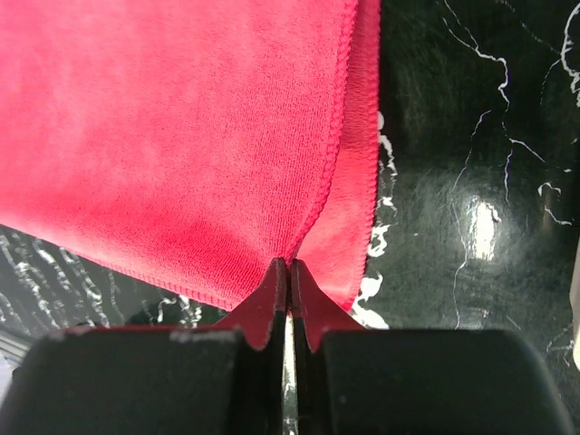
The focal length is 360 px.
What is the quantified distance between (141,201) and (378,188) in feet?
0.434

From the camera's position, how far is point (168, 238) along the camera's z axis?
0.186 m

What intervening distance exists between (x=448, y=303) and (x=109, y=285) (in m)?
0.336

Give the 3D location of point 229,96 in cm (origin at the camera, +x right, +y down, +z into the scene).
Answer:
(-3.1, -6.0, 17.1)

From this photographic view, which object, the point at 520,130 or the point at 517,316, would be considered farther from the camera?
the point at 517,316

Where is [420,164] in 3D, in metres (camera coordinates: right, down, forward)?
(0.063, -0.029, 0.177)

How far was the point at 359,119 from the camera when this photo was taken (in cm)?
16.9

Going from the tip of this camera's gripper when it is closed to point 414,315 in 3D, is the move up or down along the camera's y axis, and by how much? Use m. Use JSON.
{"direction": "down", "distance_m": 0.039}

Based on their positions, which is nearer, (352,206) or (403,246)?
(352,206)

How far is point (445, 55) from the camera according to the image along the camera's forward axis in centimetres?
15.2

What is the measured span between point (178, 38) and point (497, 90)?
15.3 cm

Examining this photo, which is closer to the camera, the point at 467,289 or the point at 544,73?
the point at 544,73

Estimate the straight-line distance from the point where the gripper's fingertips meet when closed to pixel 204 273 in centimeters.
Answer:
4.7

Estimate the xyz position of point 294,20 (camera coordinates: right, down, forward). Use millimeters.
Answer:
(0, -87, 153)

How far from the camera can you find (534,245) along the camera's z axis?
170 mm

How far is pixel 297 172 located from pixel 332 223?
3.7cm

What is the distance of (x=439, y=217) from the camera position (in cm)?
18.4

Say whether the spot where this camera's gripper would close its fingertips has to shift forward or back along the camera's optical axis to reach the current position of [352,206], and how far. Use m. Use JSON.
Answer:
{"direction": "forward", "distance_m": 0.032}

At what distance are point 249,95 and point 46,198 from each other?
6.39 inches

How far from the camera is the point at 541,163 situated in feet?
0.504

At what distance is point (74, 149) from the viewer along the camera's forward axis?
22.7 cm

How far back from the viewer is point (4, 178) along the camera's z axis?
0.824ft

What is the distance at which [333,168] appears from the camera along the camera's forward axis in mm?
152

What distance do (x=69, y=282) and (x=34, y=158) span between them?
23.0 centimetres

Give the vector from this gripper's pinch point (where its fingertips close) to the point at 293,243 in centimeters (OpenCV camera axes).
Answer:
(0.2, -1.0, 0.2)
